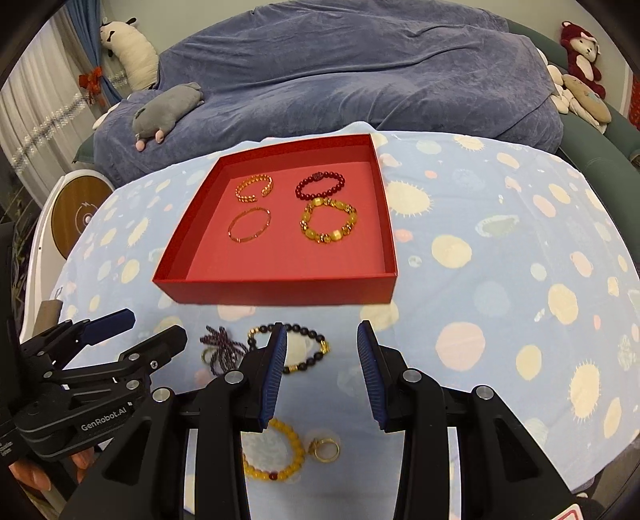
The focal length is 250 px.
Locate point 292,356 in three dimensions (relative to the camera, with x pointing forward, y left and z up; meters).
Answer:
(0.209, 0.025, -0.077)

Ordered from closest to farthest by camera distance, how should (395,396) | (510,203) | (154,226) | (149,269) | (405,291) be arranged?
(395,396)
(405,291)
(510,203)
(149,269)
(154,226)

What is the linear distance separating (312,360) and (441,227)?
0.664 feet

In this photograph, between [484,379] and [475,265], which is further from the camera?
[475,265]

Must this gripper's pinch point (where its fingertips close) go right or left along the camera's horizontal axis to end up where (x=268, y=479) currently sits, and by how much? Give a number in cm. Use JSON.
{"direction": "left", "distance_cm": 4.4}

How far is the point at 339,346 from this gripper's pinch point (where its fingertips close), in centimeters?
8.5

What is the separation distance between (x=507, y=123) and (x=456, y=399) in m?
1.043

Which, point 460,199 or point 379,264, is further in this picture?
point 460,199

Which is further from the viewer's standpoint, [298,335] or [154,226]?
[154,226]

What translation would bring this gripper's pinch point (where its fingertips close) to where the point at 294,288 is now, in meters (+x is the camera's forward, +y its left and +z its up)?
(0.074, 0.023, 0.021)

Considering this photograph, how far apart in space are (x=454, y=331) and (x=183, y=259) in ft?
1.011

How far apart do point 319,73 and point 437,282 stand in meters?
1.150

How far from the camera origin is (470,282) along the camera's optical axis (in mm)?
217

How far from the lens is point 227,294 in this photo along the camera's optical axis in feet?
0.734

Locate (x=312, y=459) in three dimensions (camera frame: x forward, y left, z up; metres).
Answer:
(0.155, 0.007, -0.151)

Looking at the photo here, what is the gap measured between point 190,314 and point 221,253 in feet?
0.280

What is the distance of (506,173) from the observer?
0.301 meters

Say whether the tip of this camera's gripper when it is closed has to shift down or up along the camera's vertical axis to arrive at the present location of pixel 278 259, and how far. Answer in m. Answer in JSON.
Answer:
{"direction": "up", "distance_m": 0.047}

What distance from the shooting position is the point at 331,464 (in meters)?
0.150

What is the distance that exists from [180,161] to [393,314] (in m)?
1.059

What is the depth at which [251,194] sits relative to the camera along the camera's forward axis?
351mm

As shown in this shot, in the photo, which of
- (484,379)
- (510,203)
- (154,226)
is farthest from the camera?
(154,226)

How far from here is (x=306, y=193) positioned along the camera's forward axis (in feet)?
1.084

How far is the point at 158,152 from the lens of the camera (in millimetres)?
841

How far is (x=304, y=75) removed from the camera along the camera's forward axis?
2.972 feet

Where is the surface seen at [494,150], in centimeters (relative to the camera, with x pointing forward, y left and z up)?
(34.3, -32.6, 22.4)

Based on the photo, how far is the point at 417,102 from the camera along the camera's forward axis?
670 millimetres
